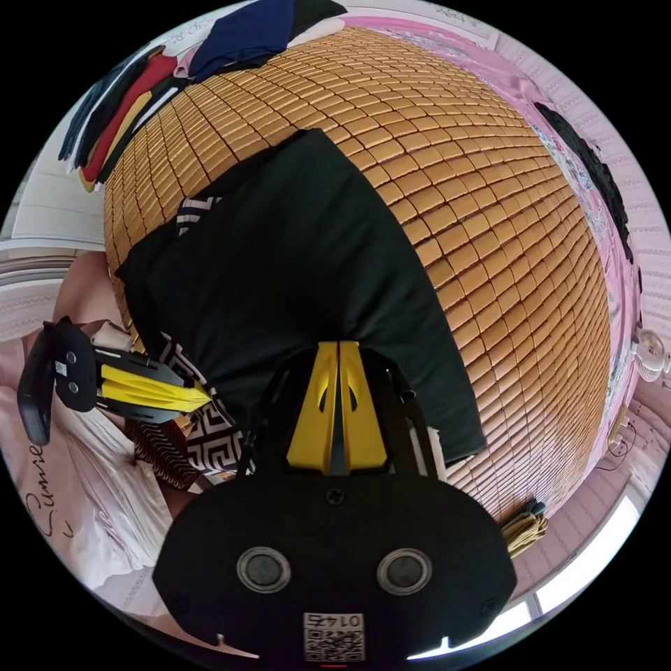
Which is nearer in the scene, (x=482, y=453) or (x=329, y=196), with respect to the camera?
(x=329, y=196)

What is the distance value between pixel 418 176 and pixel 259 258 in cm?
20.8

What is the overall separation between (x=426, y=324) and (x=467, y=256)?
0.105 meters

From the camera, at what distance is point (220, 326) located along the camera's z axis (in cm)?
18.8

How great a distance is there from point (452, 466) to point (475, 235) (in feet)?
1.084

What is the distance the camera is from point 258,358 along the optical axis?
0.195 metres

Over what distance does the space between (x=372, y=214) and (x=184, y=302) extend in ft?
0.741

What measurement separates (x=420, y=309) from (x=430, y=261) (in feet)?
0.201

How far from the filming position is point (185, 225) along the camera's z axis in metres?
0.164

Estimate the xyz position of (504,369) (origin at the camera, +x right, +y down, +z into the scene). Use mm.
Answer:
(239, 38, 216)

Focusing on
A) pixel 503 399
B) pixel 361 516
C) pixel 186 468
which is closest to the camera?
pixel 361 516

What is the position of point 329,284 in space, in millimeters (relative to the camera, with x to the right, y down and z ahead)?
(-7, -55, 181)

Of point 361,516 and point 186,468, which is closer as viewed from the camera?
point 361,516

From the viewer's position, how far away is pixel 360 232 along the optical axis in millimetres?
172

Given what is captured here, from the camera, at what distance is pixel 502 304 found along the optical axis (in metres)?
0.200

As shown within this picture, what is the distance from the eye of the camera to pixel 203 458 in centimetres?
19.1

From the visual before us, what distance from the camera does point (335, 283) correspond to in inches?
7.15

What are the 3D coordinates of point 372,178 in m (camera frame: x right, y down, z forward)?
(0.041, -0.187, 0.175)

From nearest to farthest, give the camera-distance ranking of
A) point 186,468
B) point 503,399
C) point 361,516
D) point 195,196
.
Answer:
point 361,516
point 195,196
point 503,399
point 186,468

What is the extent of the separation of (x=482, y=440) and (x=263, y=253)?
37.2cm

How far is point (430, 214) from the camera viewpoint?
18.2cm

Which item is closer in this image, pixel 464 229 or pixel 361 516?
pixel 361 516

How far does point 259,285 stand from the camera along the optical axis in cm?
17.9
